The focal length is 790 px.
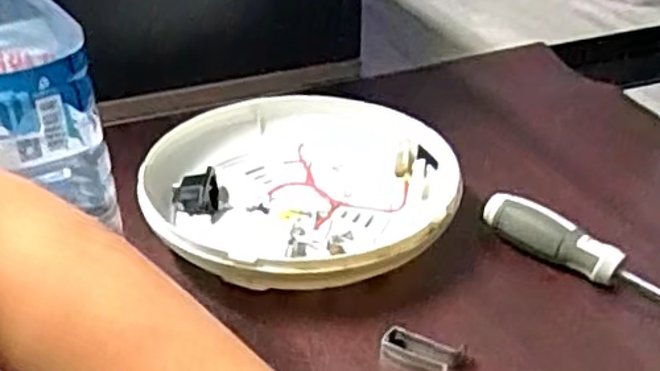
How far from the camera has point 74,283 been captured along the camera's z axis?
0.290 metres

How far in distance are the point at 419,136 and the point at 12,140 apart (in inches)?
11.61

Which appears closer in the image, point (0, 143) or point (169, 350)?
point (169, 350)

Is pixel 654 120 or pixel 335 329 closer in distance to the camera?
pixel 335 329

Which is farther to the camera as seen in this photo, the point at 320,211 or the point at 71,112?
the point at 320,211

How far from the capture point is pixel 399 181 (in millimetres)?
574

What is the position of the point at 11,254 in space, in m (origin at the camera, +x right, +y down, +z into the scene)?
(-0.121, 0.026, 0.290)

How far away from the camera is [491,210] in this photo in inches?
20.44

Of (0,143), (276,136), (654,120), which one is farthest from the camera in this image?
(654,120)

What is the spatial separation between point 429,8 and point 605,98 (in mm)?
253

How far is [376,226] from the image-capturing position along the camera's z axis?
51.5 cm

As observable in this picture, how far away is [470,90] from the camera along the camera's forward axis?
29.20 inches

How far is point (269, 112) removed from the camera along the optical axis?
622mm

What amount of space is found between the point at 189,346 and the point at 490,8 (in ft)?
2.299

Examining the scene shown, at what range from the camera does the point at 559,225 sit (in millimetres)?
493

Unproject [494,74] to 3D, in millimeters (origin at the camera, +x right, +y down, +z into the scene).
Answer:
(151, -101, 761)

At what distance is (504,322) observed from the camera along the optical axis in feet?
1.500

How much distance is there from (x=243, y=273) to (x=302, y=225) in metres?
0.081

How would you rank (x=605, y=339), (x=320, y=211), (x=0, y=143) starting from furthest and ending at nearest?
1. (x=320, y=211)
2. (x=605, y=339)
3. (x=0, y=143)

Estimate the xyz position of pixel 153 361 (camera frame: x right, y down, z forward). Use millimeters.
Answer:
(-65, 65, 281)

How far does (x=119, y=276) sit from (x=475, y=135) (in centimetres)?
44.5

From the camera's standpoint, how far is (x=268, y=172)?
0.573 meters

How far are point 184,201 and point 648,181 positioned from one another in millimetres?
336
